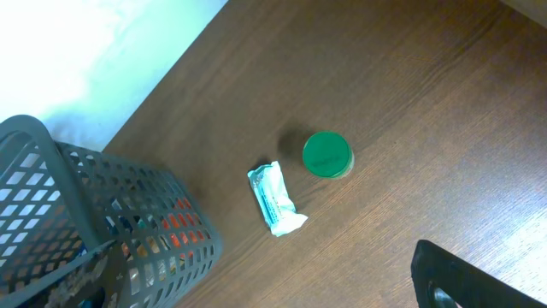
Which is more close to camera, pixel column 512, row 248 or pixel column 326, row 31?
pixel column 512, row 248

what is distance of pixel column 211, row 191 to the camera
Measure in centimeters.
54.3 centimeters

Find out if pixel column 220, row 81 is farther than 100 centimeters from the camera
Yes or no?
no

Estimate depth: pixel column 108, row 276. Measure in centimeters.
8.3 centimeters

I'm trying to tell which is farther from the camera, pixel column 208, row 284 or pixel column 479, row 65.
pixel column 208, row 284

